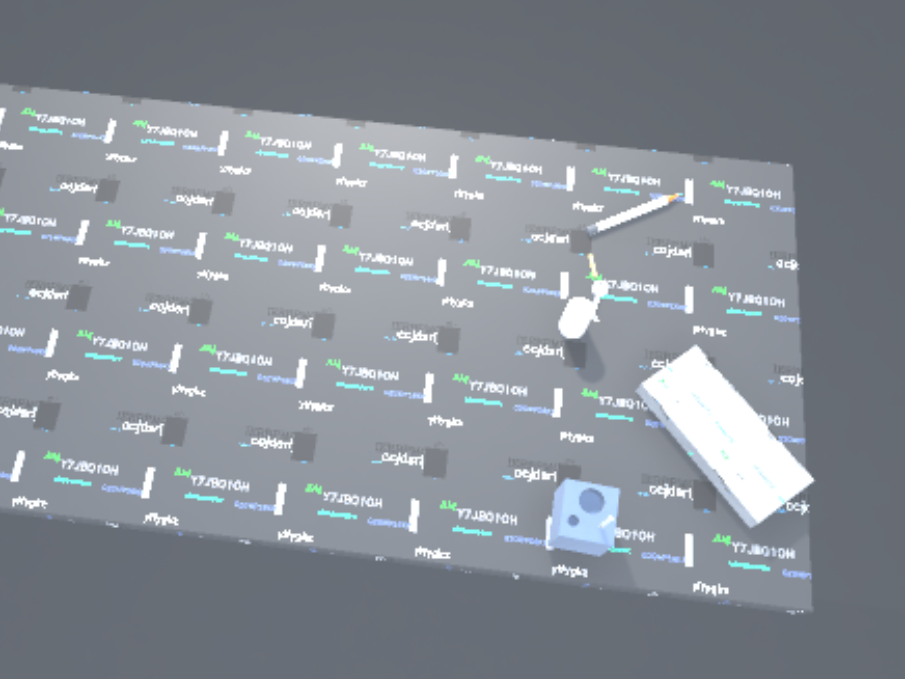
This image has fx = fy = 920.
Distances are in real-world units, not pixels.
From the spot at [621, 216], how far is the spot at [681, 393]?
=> 24.4 centimetres
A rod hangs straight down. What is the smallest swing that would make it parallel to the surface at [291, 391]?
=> 90 degrees
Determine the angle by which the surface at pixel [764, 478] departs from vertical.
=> 90 degrees
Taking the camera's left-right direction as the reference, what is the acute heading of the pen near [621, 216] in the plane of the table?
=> 25 degrees
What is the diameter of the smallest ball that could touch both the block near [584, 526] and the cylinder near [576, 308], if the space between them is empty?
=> 19.0 centimetres
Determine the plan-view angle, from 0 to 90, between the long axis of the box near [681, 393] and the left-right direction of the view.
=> 54 degrees
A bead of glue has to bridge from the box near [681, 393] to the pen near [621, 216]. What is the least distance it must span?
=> 18.7 centimetres
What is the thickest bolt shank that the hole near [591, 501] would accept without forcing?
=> 2.7 centimetres
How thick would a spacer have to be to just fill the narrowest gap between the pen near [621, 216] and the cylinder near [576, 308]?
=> 11.0 centimetres
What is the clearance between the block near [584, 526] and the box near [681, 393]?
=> 11.4 centimetres
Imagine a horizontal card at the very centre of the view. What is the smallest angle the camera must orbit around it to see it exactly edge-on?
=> 68 degrees
